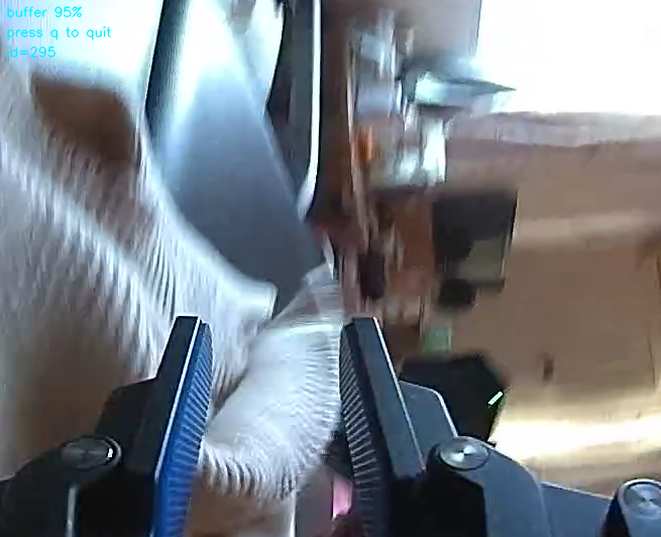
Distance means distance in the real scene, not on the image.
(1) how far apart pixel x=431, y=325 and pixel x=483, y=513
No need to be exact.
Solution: 3.3 metres.
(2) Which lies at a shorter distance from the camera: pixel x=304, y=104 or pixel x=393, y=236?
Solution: Pixel x=304, y=104.
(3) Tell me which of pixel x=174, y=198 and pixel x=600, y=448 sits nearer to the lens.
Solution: Pixel x=174, y=198.
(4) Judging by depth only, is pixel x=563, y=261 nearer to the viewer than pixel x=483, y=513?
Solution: No.
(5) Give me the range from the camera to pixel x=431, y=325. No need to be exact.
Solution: 3.3 metres.
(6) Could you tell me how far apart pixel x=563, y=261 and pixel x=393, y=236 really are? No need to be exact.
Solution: 1.6 metres.
